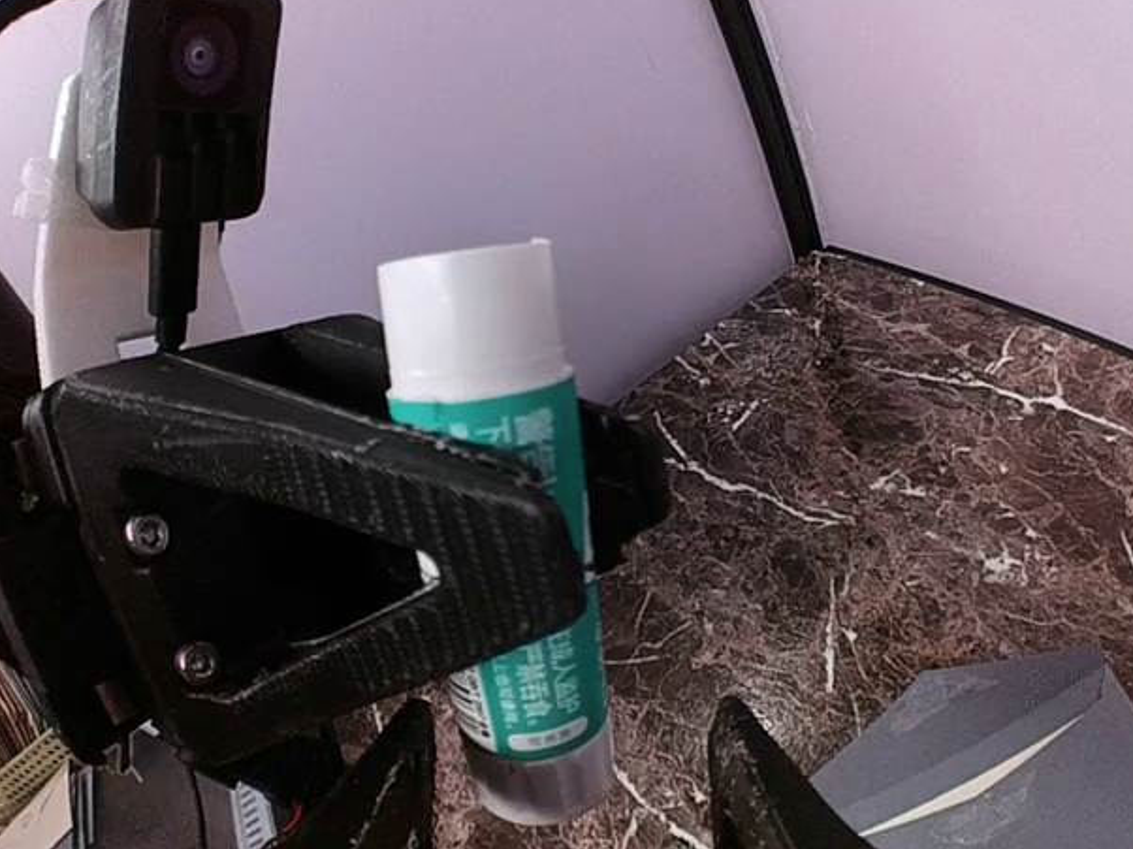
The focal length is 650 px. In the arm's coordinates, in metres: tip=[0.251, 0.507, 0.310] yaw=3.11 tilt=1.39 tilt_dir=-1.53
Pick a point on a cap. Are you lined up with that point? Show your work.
Cap: at (471, 332)
Going straight down, the gripper lands at: (572, 727)
Error right in the picture ≈ 0.012 m (measured in the arm's xy plane; from this camera angle, the point appears left of the landing spot)
Error up in the picture ≈ 0.018 m
Picture right, in the arm's axes = (cos(yaw), sin(yaw)) = (cos(3.11), sin(3.11)) = (-1.000, 0.032)
Picture up, in the arm's axes = (-sin(yaw), cos(yaw)) = (-0.032, -1.000)
Move = error right × picture right + error up × picture up = 0.012 × (-1.000, 0.032) + 0.018 × (-0.032, -1.000) = (-0.013, -0.018) m
New position = tip + move = (0.251, 0.507) + (-0.013, -0.018) = (0.238, 0.489) m
Length of the move = √((-0.013)² + (-0.018)²) = 0.022 m
Lined up (within 0.02 m)? 0.022 ≥ 0.02, so no
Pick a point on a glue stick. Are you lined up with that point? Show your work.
Glue stick: at (480, 371)
Going straight down, the gripper lands at: (572, 727)
Error right in the picture ≈ 0.013 m (measured in the arm's xy plane; from this camera angle, the point appears left of the landing spot)
Error up in the picture ≈ 0.015 m
Picture right, in the arm's axes = (cos(yaw), sin(yaw)) = (cos(3.11), sin(3.11)) = (-1.000, 0.032)
Picture up, in the arm's axes = (-sin(yaw), cos(yaw)) = (-0.032, -1.000)
Move = error right × picture right + error up × picture up = 0.013 × (-1.000, 0.032) + 0.015 × (-0.032, -1.000) = (-0.013, -0.015) m
New position = tip + move = (0.251, 0.507) + (-0.013, -0.015) = (0.238, 0.492) m
Length of the move = √((-0.013)² + (-0.015)²) = 0.01985 m
Lined up (within 0.02 m)? 0.01985 < 0.02, so yes
